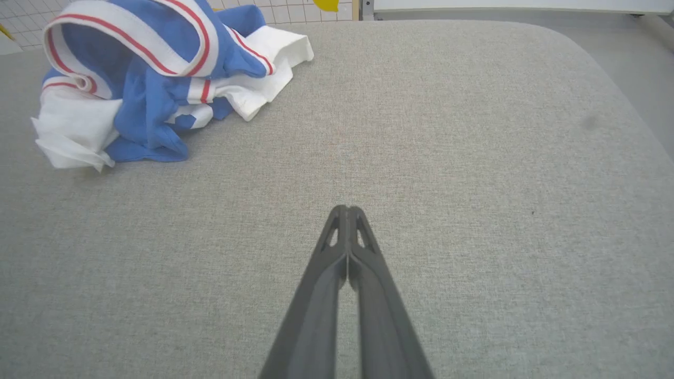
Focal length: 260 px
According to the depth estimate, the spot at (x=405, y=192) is 8in from the camera.
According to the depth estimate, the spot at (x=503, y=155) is 8in from the camera.
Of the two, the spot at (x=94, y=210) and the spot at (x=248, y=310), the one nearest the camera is the spot at (x=248, y=310).
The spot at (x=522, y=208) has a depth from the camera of 8in.
